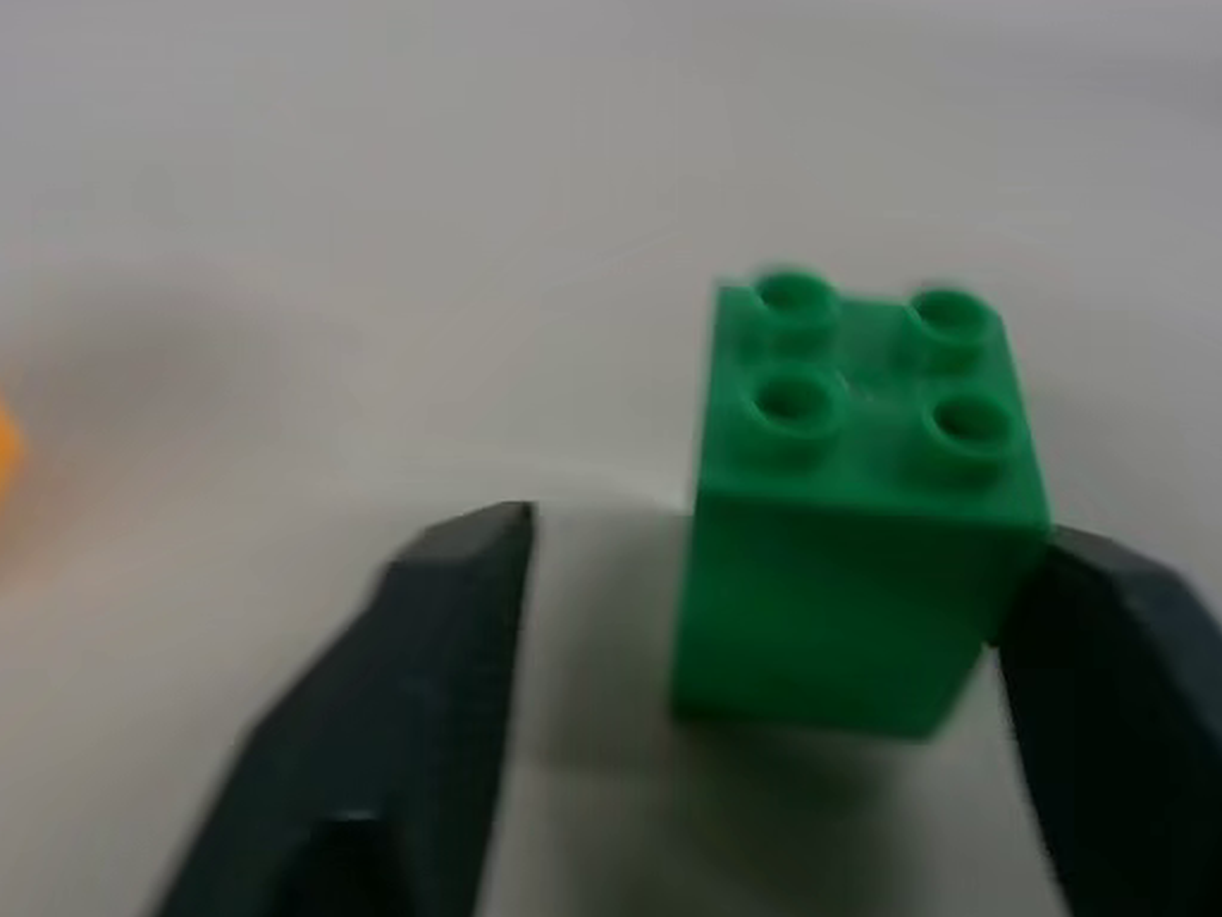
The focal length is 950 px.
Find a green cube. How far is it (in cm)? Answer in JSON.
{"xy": [869, 524], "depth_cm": 8.2}
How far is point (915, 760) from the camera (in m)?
0.107
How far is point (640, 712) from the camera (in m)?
0.110
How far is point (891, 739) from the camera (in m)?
0.108
